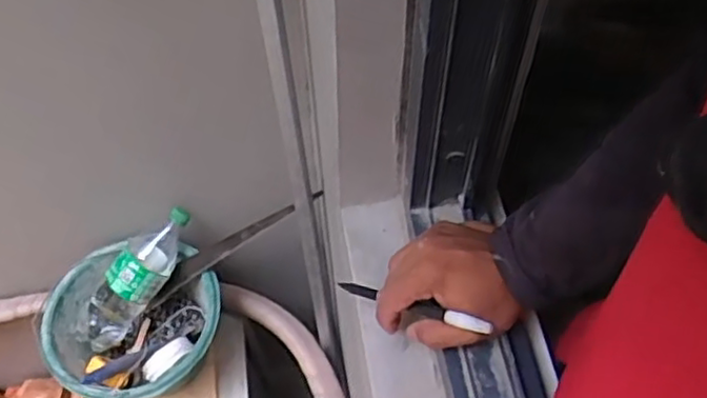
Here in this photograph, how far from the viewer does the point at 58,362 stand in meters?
1.15

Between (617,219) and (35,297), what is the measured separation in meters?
1.20

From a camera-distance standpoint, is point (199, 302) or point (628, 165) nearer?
point (628, 165)

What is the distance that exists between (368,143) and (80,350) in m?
0.82

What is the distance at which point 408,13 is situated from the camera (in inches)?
19.90

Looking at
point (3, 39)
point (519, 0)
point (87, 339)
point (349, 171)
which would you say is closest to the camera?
point (519, 0)

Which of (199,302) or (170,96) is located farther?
(199,302)

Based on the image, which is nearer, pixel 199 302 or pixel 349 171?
pixel 349 171

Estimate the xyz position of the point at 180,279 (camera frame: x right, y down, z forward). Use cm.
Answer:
(-30.4, 14.1, 125.1)

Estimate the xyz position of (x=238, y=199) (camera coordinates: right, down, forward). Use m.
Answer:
(-0.196, 0.001, 1.213)

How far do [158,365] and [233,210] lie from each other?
11.26 inches

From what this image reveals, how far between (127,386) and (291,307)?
0.38m

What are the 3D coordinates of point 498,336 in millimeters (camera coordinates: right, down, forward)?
(117, 111, 575)

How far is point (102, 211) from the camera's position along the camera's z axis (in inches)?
47.18

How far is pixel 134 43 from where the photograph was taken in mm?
1017

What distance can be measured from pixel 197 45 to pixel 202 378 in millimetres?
627

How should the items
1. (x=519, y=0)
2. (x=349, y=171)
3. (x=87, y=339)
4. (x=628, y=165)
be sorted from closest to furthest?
(x=519, y=0) < (x=628, y=165) < (x=349, y=171) < (x=87, y=339)

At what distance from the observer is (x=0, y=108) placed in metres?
1.07

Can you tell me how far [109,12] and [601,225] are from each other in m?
0.74

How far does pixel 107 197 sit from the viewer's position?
1177mm

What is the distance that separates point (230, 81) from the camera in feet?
3.52

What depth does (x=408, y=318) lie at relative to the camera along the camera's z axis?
59.3 cm

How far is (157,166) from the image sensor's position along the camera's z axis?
1155mm
